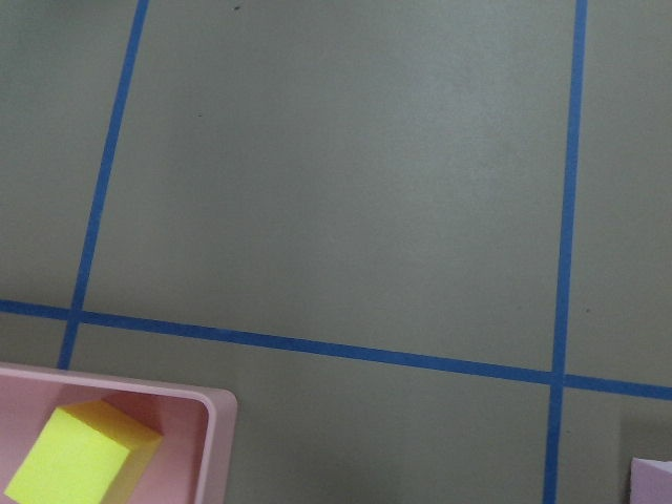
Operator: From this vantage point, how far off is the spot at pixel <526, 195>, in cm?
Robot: The camera is 40.9 centimetres from the spot at pixel <526, 195>.
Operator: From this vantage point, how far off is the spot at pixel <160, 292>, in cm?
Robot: The camera is 40.2 centimetres from the spot at pixel <160, 292>.
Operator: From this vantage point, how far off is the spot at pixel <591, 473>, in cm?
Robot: The camera is 36.9 centimetres from the spot at pixel <591, 473>.
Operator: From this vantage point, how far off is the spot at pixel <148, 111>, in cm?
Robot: The camera is 43.1 centimetres from the spot at pixel <148, 111>.
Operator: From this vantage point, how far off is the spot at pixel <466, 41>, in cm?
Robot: The camera is 43.6 centimetres from the spot at pixel <466, 41>.
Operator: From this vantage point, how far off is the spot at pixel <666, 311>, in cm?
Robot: The camera is 38.9 centimetres from the spot at pixel <666, 311>.
